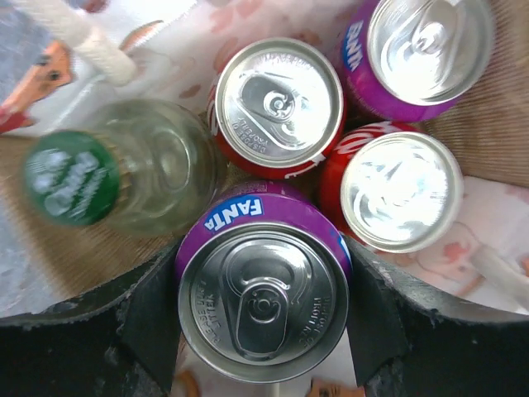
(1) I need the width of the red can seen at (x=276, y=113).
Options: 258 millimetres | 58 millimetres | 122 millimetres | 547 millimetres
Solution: 58 millimetres
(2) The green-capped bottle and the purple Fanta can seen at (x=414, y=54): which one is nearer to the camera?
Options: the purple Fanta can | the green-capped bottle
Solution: the green-capped bottle
